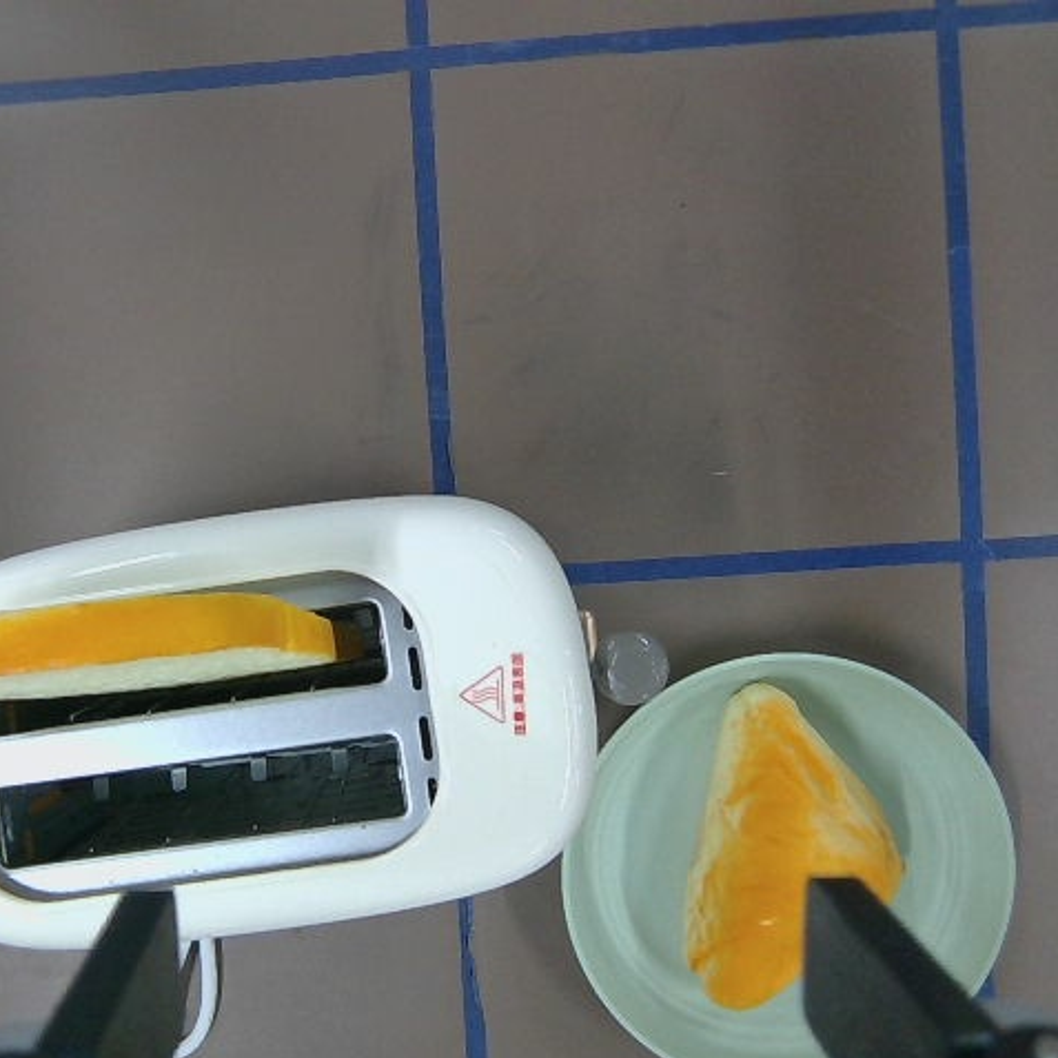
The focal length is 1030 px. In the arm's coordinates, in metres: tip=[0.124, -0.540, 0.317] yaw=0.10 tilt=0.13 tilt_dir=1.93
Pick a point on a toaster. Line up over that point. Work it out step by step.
Toaster: at (407, 775)
Spot straight below the gripper: (467, 728)
Gap right in the picture ~ -0.020 m
Gap up in the picture ~ -0.015 m
Picture right, in the arm's axes = (cos(yaw), sin(yaw)) = (cos(0.10), sin(0.10)) = (0.995, 0.100)
Picture up, in the arm's axes = (-sin(yaw), cos(yaw)) = (-0.100, 0.995)
Move = gap right * picture right + gap up * picture up = -0.020 * (0.995, 0.100) + (-0.015) * (-0.100, 0.995) = (-0.018, -0.017) m
New position = tip + move = (0.124, -0.540) + (-0.018, -0.017) = (0.106, -0.557) m
Distance to move = sqrt((-0.018)**2 + (-0.017)**2) = 0.025 m
Already lined up (within 0.02 m)? 0.025 >= 0.02, so no
